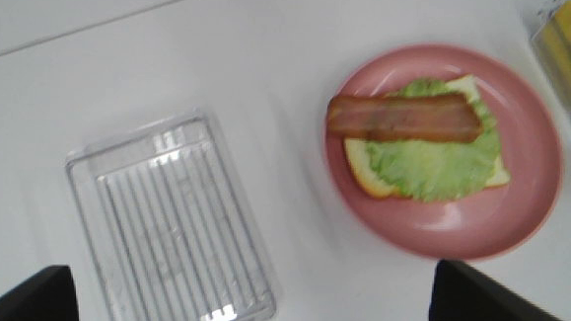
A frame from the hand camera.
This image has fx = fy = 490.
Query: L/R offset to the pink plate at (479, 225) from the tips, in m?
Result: right: 0.207
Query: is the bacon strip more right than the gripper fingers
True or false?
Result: True
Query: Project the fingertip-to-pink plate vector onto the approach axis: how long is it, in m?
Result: 0.289
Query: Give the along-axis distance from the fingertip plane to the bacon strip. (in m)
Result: 0.323
